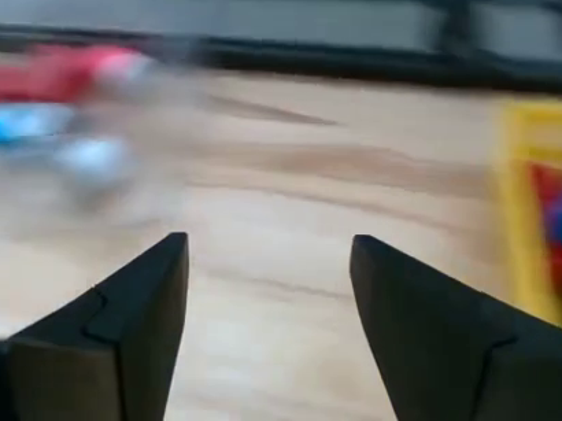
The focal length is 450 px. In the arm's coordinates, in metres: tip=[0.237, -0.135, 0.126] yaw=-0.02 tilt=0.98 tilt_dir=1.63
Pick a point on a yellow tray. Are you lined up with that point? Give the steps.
Yellow tray: pixel (559, 132)
Where the gripper would land if lowered vertically: (284, 377)
Gap right in the picture ≈ 0.165 m
Gap up in the picture ≈ 0.118 m
Picture right, in the arm's axes = (cos(yaw), sin(yaw)) = (cos(-0.02), sin(-0.02)) = (1.000, -0.020)
Picture up, in the arm's axes = (-sin(yaw), cos(yaw)) = (0.020, 1.000)
Move = gap right * picture right + gap up * picture up = 0.165 * (1.000, -0.020) + 0.118 * (0.020, 1.000) = (0.167, 0.115) m
Goal = tip + move = (0.237, -0.135) + (0.167, 0.115) = (0.404, -0.020) m
Distance to move = sqrt(0.167^2 + 0.115^2) = 0.203 m
Lined up (within 0.02 m)? 0.203 >= 0.02, so no
